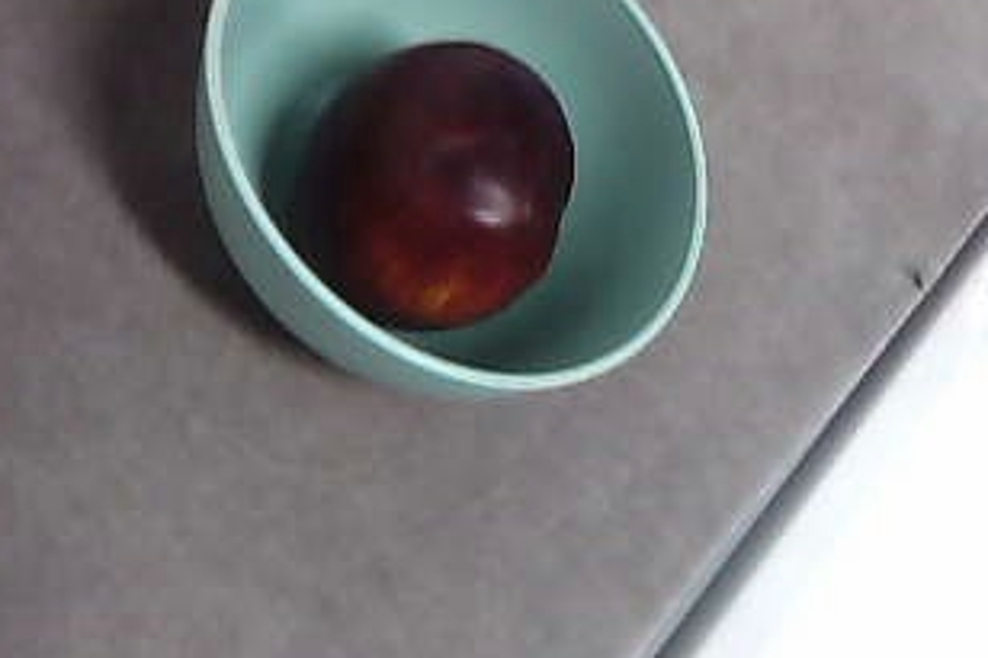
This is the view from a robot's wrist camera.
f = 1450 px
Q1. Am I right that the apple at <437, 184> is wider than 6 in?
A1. no

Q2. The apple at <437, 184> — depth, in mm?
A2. 308

